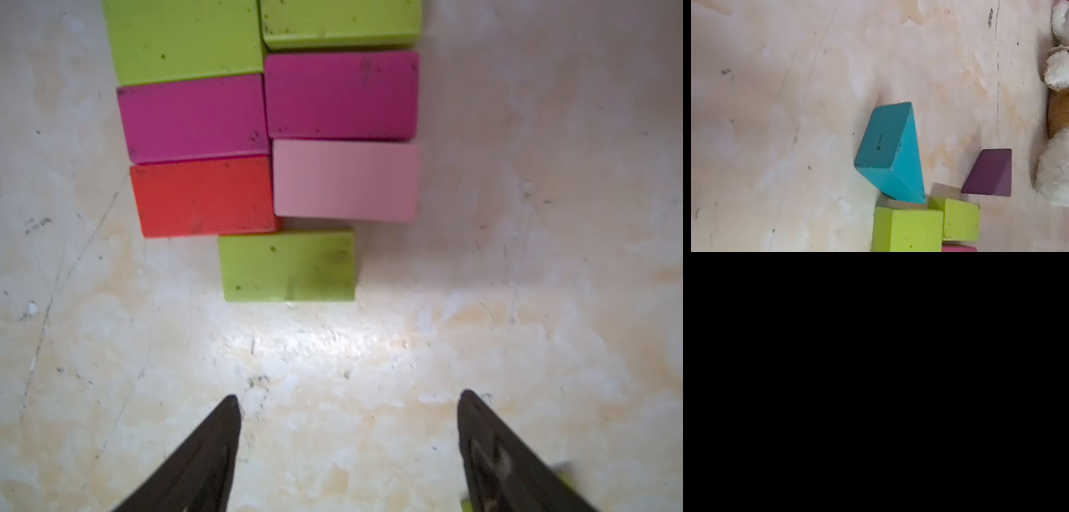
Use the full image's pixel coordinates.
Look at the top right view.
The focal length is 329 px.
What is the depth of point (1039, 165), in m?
0.43
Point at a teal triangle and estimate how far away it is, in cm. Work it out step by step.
Position in the image: (889, 153)
Endpoints: (854, 161), (918, 152)
Size in pixels = √((918 - 854)² + (161 - 152)²) = 65 px
Physical size ≈ 3.8 cm
Distance from the camera = focal length × physical size / size in pixels = 329 × 3.8 / 65 = 19.2 cm
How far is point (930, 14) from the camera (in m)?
0.26
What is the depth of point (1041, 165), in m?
0.43
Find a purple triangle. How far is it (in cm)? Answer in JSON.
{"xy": [989, 174], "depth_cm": 29.1}
